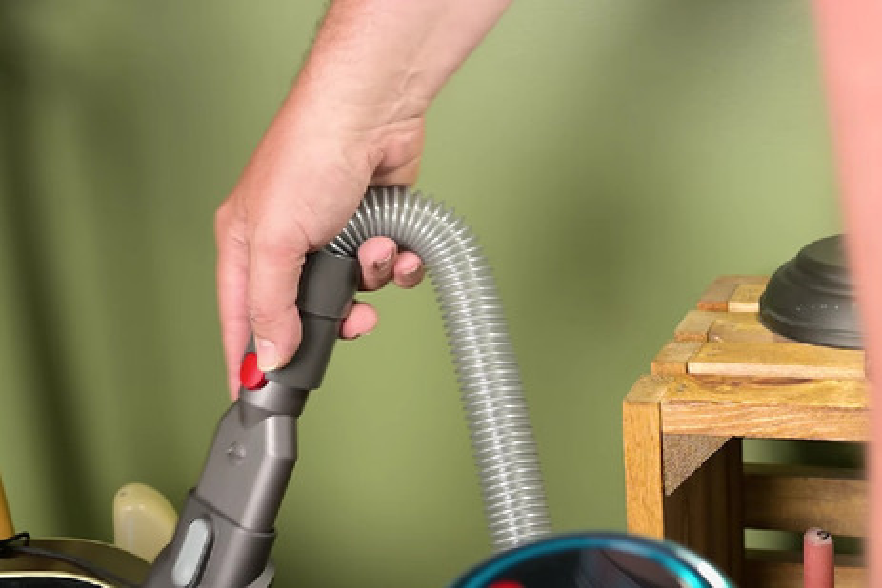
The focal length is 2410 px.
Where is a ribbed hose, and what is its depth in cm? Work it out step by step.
Position in the image: (469, 352)
Opposite edges: (404, 189), (541, 535)
Apparent size = √((541 - 404)² + (535 - 189)²) = 372 px
True size ≈ 24.2 cm
Distance = focal length · true size / apparent size = 2410 · 24.2 / 372 = 156.8 cm
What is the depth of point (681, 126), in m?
2.024
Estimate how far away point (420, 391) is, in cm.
224.9
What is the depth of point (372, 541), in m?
2.337
